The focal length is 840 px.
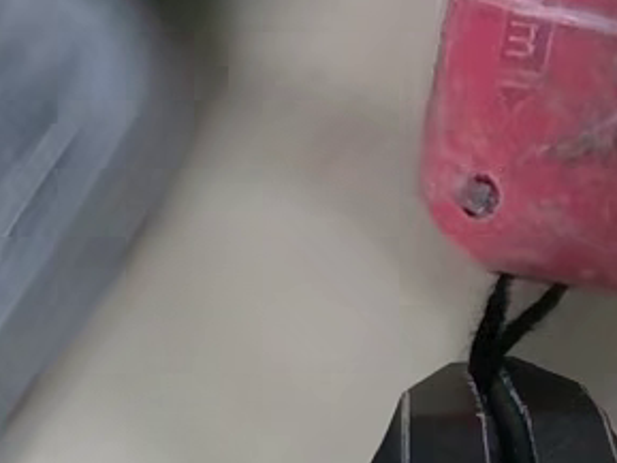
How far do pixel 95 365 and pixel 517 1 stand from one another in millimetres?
73

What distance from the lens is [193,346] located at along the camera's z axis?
113mm

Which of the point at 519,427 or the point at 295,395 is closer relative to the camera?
the point at 519,427

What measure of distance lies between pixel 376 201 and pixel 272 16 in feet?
0.092

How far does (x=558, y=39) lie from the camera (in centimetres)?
8.0

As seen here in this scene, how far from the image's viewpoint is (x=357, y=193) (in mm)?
107

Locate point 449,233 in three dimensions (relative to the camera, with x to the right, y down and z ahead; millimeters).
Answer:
(14, 0, 85)

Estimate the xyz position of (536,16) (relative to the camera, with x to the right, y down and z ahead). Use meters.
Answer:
(0.022, -0.020, 0.081)

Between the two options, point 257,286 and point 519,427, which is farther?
point 257,286

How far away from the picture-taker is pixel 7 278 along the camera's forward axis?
0.100 m

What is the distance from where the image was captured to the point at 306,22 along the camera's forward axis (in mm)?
111

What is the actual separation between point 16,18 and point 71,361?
45 mm

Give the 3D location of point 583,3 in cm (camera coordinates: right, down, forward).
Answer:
(2.6, -2.1, 8.0)

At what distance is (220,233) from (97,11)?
0.030 meters

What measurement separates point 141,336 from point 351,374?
0.030 metres

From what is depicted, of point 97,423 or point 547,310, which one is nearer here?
point 547,310

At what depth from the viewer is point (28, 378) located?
110 mm

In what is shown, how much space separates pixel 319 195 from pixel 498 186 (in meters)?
0.032

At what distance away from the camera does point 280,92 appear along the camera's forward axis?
0.112 meters

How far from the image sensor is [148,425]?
11.4 centimetres

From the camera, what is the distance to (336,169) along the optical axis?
0.356ft
